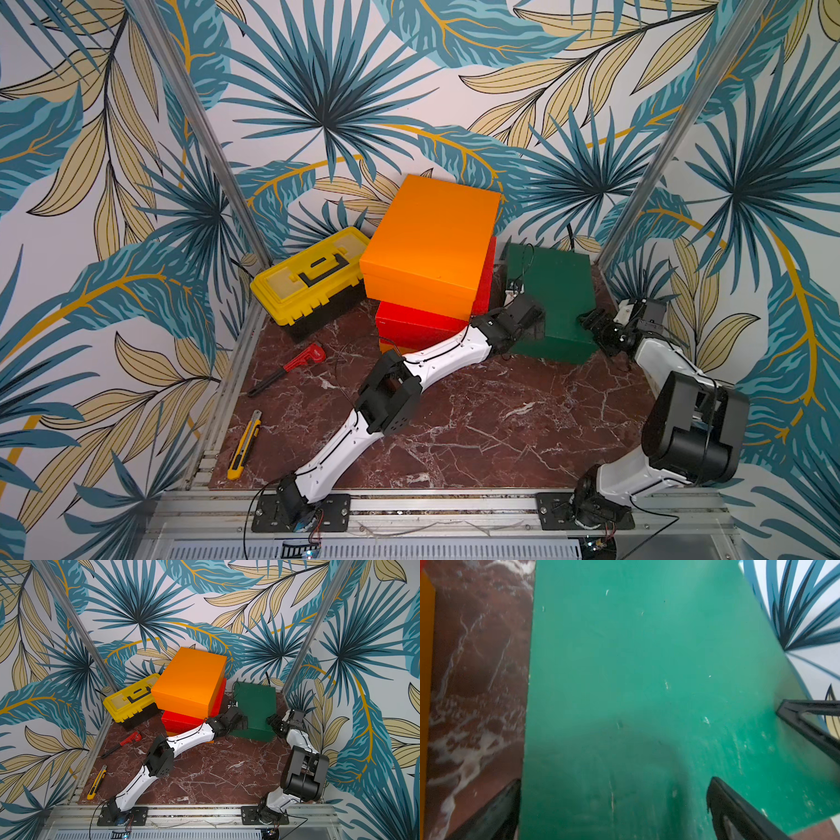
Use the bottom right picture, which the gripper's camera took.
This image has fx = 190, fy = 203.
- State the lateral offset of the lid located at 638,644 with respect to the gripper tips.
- right 1.7 centimeters
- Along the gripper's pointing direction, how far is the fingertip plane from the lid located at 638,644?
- 7.2 centimeters
